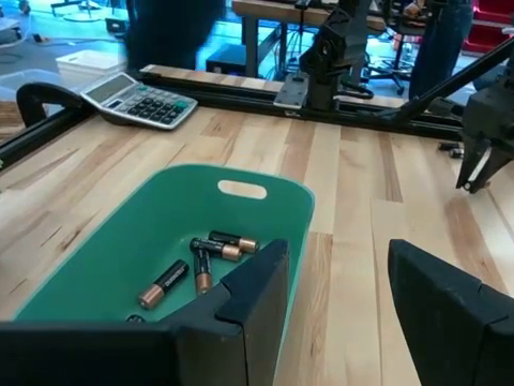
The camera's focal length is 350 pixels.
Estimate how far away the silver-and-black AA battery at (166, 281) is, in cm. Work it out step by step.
Real size ~ 4.8 cm
Edge pixels: (142, 306), (185, 263)
Size in pixels = sqrt((185 - 142)**2 + (306 - 263)**2) = 61 px
Distance = focal length * real size / size in pixels = 350 * 4.8 / 61 = 27.5 cm
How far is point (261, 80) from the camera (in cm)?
76.7
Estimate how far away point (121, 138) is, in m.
0.51
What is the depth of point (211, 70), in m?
2.04
